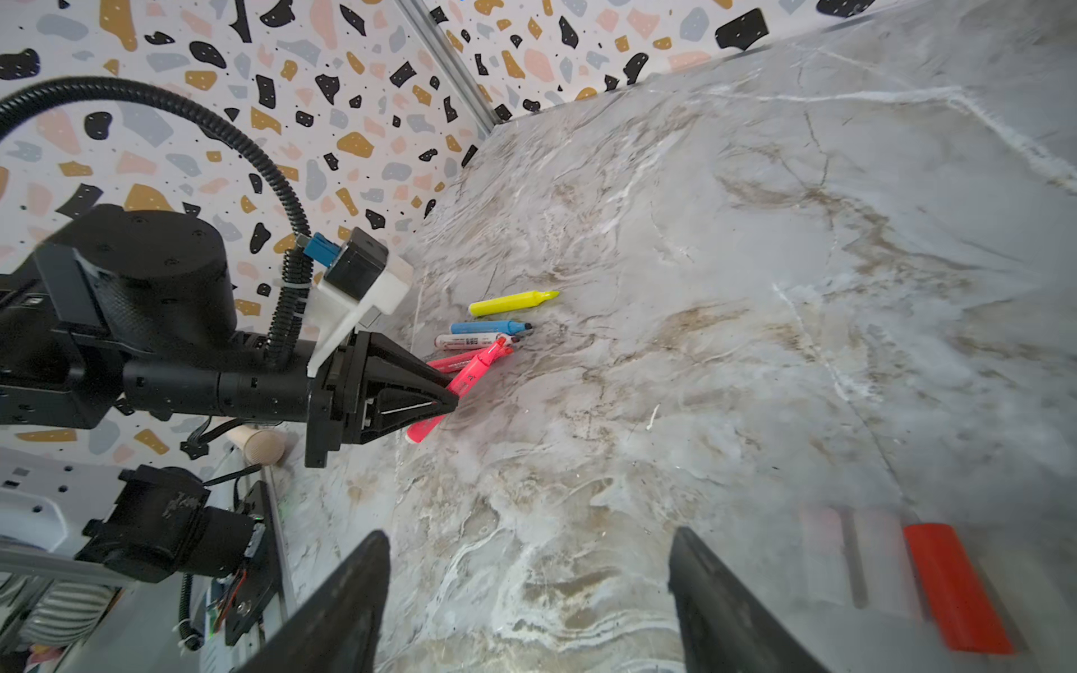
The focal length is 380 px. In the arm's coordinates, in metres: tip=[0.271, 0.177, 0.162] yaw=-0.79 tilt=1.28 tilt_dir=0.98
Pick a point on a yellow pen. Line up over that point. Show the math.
Yellow pen: pixel (525, 300)
Going straight down, the gripper lands at: (693, 633)
Error right in the picture ≈ -0.093 m
Error up in the picture ≈ 0.265 m
Picture right, in the arm's axes = (cos(yaw), sin(yaw)) = (cos(-0.79), sin(-0.79)) = (0.704, -0.710)
Picture up, in the arm's axes = (-sin(yaw), cos(yaw)) = (0.710, 0.704)
Move = error right × picture right + error up × picture up = -0.093 × (0.704, -0.710) + 0.265 × (0.710, 0.704) = (0.123, 0.253) m
New position = tip + move = (0.271, 0.177) + (0.123, 0.253) = (0.394, 0.430) m
Distance to move = √(0.123² + 0.253²) = 0.281 m
Lined up already (within 0.02 m)? 0.281 ≥ 0.02, so no
